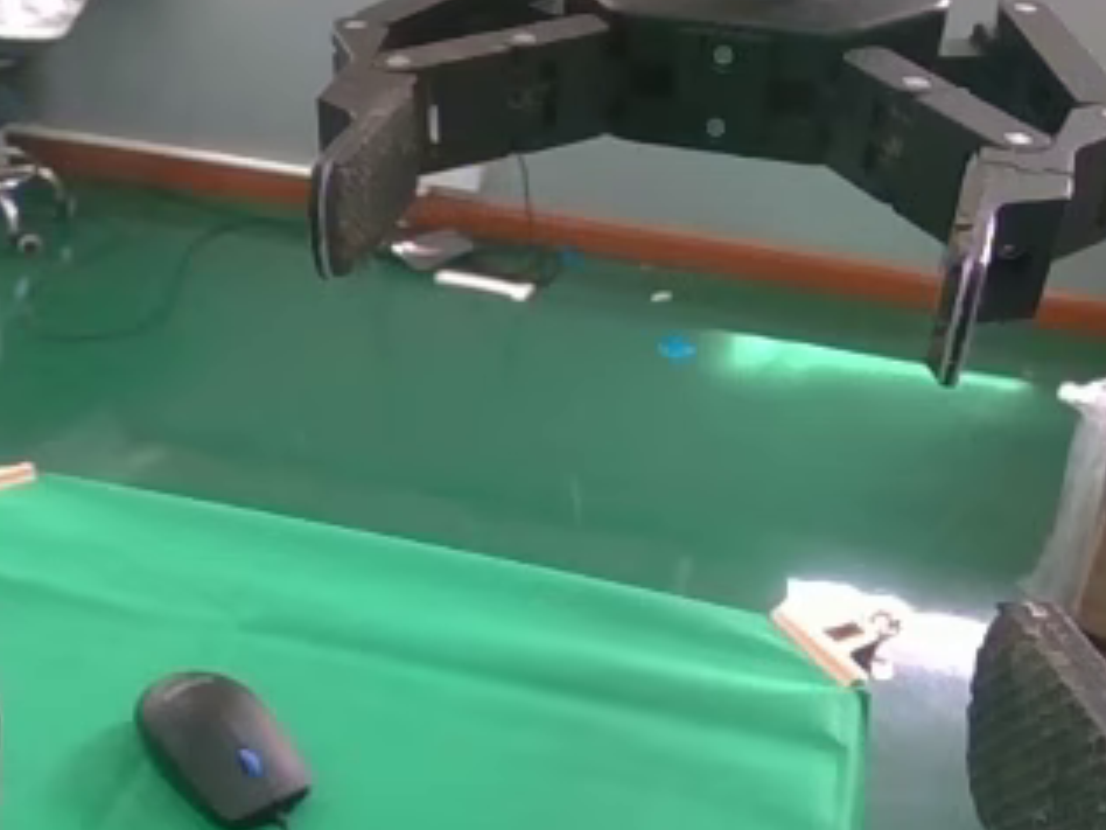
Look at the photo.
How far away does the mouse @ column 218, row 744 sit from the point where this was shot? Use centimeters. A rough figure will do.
73

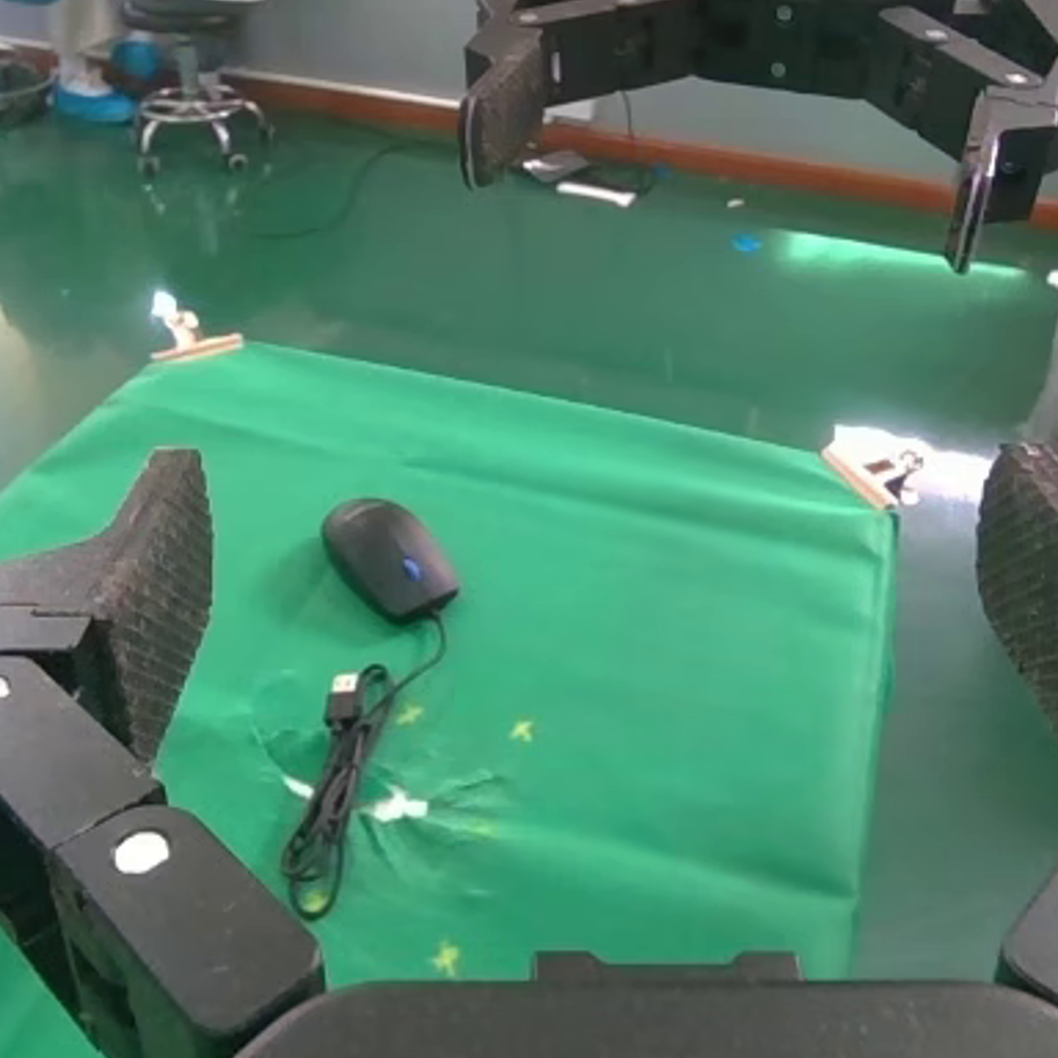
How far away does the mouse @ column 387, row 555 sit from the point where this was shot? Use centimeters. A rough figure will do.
73

